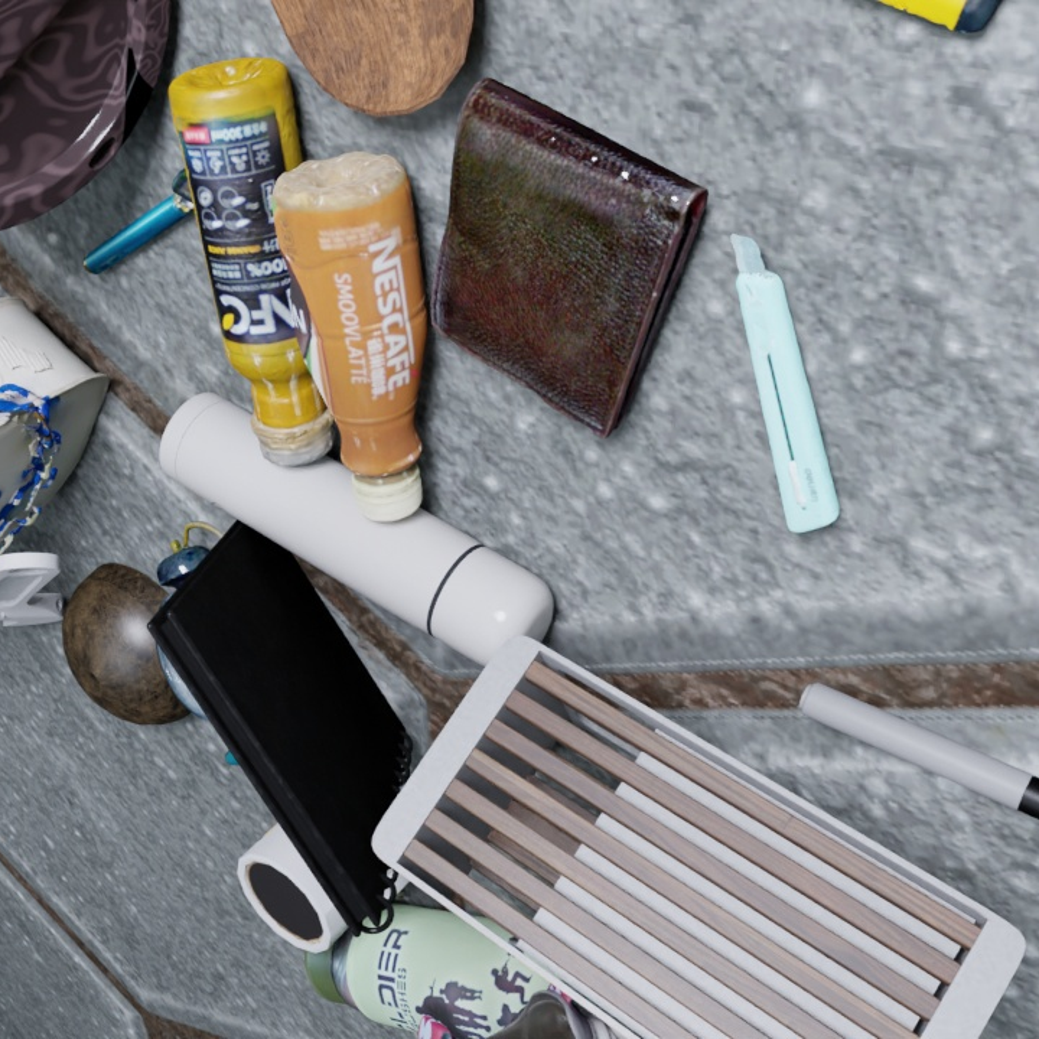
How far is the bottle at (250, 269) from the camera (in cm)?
61.4
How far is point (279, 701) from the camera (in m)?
0.649
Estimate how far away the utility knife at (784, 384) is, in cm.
49.1
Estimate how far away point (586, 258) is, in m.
0.507
